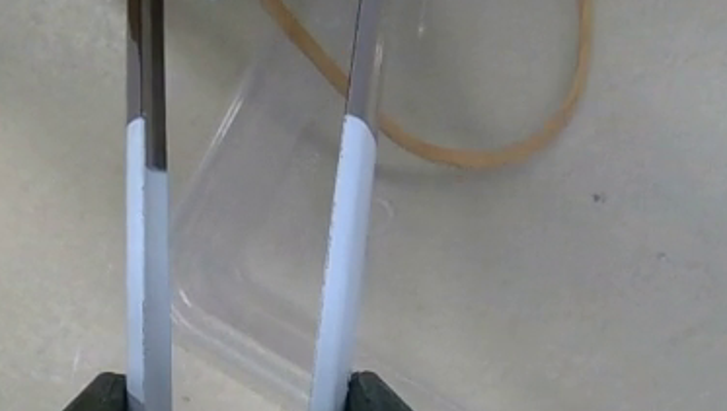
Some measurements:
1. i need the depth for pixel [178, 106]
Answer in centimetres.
26.1 cm.
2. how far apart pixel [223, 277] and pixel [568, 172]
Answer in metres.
0.107 m.
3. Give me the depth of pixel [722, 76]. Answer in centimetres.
24.9 cm.
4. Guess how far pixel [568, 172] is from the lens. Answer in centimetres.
25.2 cm.
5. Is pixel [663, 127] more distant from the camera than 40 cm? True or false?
False.
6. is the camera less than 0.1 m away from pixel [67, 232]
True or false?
False.
